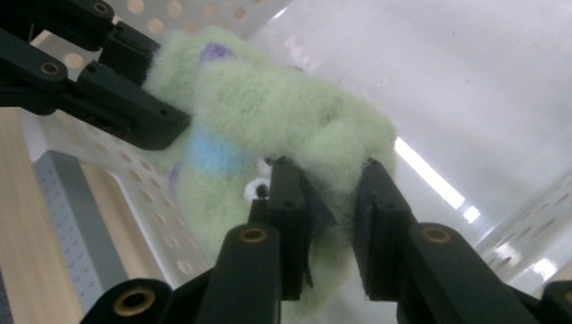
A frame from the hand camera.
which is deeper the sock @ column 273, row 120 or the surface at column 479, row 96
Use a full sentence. Between the sock @ column 273, row 120 and the surface at column 479, row 96, the greater distance from the camera belongs to the surface at column 479, row 96.
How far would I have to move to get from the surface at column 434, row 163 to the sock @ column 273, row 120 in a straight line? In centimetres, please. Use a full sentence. The distance of the surface at column 434, row 163 from the sock @ column 273, row 120 is about 11.1 centimeters.
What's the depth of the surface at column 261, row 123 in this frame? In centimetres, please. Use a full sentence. Looking through the camera, the surface at column 261, row 123 is about 9.5 centimeters away.
